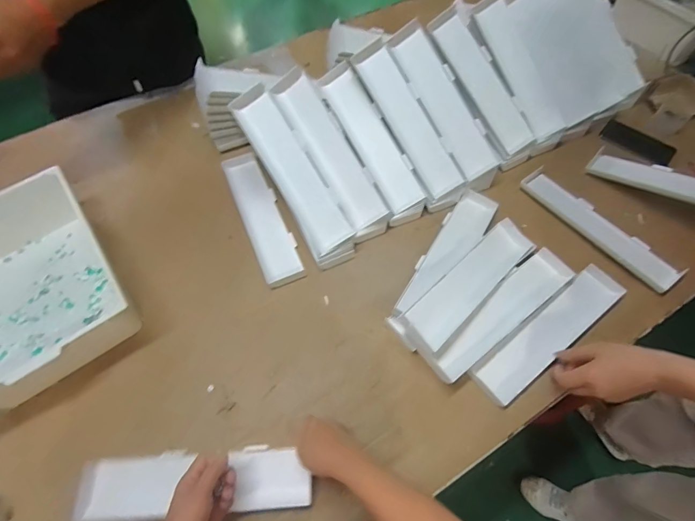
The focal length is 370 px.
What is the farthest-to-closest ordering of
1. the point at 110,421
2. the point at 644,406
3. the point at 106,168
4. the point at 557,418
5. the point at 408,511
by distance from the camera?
the point at 557,418
the point at 644,406
the point at 106,168
the point at 110,421
the point at 408,511

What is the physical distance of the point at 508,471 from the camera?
1.175 metres

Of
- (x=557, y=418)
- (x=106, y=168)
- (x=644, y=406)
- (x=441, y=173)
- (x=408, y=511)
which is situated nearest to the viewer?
(x=408, y=511)

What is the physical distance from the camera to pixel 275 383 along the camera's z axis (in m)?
0.623

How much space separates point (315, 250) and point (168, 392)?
34.3 centimetres

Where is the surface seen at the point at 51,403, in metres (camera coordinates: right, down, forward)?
(-0.484, 0.234, 0.604)

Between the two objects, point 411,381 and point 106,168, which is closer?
point 411,381

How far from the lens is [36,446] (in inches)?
22.70

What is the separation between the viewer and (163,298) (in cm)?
67.5

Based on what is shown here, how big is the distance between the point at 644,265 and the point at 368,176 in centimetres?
55.2

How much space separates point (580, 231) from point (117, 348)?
89.6 cm

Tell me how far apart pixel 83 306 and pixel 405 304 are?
1.950 feet

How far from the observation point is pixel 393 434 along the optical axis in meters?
0.585

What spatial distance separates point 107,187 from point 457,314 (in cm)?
81.3

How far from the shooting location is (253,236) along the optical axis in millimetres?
725

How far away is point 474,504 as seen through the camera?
116.0 centimetres

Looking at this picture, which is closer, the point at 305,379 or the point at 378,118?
the point at 305,379

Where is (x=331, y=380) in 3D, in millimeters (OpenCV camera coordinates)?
(-27, 205, 629)

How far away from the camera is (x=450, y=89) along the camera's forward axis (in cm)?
74.8

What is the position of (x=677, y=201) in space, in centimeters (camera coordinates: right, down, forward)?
(66.4, -11.9, 74.5)

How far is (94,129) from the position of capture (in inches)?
36.19

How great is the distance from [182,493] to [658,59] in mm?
1419

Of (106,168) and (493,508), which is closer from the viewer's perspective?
(106,168)
